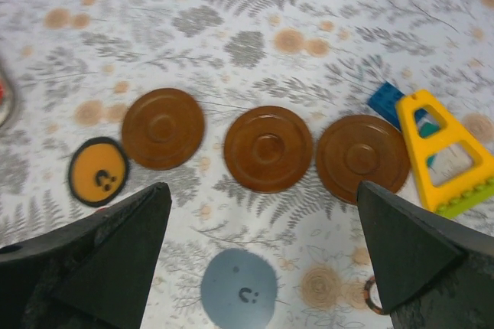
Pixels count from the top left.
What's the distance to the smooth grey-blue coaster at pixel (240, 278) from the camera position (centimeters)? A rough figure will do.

36cm

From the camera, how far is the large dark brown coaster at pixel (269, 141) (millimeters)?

404mm

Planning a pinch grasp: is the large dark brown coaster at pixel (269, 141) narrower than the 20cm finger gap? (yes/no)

yes

